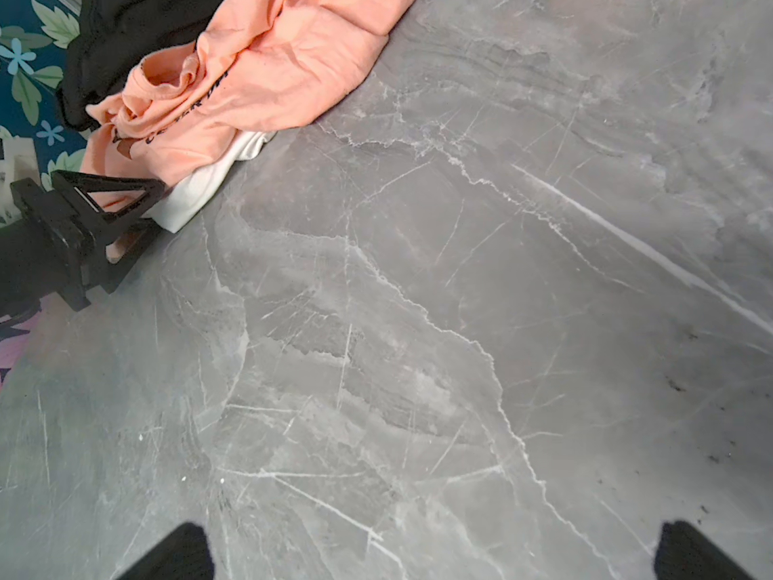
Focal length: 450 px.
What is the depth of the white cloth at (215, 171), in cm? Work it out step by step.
True size ≈ 13.2 cm
Endpoints: (158, 224), (259, 132)
Size in the image = √((259 - 158)² + (224 - 132)²) = 137 px
Depth = focal length × true size / size in the image = 450 × 13.2 / 137 = 43.4 cm
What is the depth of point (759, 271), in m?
0.20
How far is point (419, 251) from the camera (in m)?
0.29
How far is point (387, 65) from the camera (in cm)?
38.4
